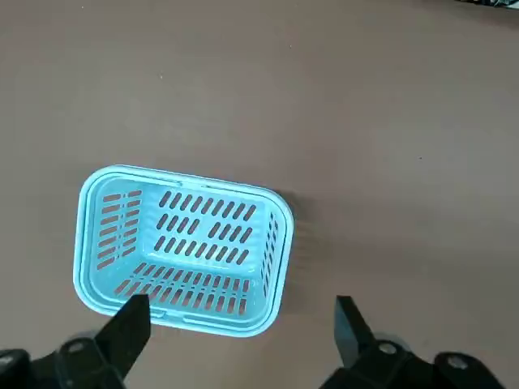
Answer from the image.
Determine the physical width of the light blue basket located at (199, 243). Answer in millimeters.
Somewhere near 319 millimeters.

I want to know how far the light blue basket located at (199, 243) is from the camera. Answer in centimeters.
The camera is 65.1 centimeters from the light blue basket located at (199, 243).

